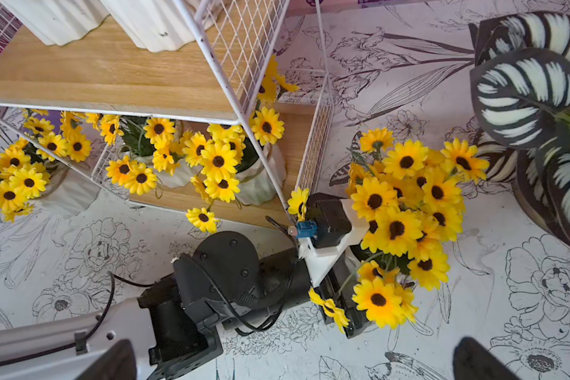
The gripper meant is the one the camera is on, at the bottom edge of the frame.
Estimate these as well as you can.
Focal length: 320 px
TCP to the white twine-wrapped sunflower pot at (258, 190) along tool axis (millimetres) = 305
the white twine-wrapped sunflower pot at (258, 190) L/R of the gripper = left
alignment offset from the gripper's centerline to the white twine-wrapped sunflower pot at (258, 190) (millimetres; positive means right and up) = [-49, -117]
